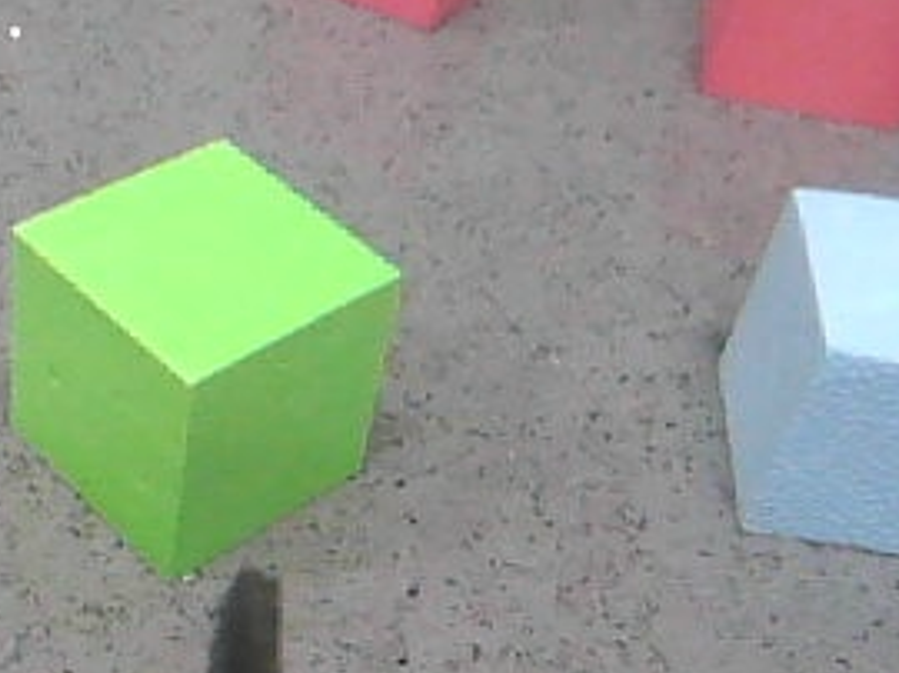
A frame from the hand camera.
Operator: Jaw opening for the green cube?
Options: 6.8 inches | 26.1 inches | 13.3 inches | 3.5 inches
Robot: 3.5 inches
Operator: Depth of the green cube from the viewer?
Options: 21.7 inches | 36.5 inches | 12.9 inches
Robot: 12.9 inches
